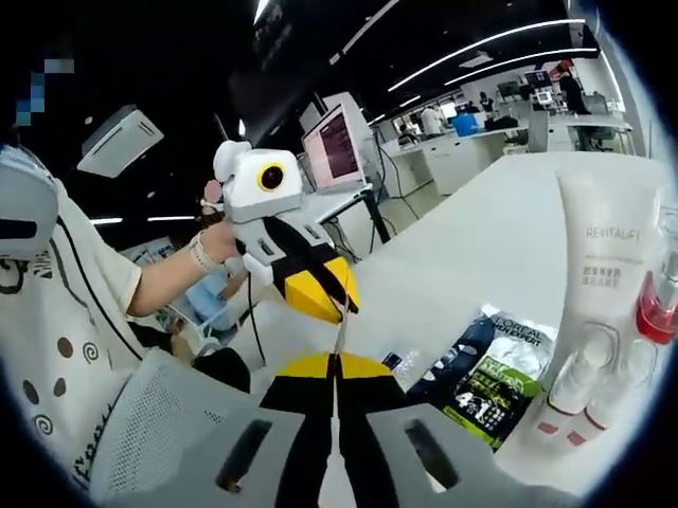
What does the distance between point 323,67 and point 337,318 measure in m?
0.49

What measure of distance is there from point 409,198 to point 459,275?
333.2 cm

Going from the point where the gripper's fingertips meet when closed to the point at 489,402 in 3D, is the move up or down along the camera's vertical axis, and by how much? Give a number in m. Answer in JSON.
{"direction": "down", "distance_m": 0.074}

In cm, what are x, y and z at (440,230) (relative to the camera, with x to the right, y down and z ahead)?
(23.3, -5.4, 46.4)

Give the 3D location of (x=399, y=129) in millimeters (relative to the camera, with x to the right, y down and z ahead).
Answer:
(1459, -2862, 4427)

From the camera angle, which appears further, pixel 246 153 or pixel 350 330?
pixel 350 330

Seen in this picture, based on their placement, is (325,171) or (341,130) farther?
(325,171)

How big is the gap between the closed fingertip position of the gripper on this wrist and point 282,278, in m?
0.07

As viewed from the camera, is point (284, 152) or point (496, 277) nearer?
point (284, 152)

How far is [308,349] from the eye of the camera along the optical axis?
323 mm

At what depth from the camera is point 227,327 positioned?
1.24 m

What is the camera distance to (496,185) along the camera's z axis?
522 millimetres

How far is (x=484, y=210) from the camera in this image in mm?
437

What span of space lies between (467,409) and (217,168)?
1.057 feet

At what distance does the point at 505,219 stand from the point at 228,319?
4.671 feet

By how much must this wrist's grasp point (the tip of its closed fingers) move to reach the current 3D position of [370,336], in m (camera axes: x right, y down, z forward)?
(0.036, 0.058, 0.165)

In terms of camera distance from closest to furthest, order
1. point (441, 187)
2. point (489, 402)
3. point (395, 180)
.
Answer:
1. point (489, 402)
2. point (441, 187)
3. point (395, 180)

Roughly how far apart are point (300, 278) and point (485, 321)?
21.2 cm

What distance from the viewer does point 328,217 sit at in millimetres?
531

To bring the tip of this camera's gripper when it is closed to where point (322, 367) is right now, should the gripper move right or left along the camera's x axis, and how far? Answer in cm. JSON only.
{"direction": "left", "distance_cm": 1.7}

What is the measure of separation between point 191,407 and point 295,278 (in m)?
0.19

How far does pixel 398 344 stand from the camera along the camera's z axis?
254 mm

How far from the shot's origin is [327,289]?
18.2cm

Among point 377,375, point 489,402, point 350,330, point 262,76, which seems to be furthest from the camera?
point 262,76

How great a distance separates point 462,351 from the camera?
194mm

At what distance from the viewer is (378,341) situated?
0.907ft

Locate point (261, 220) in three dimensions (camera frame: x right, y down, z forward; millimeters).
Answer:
(-74, -33, 212)
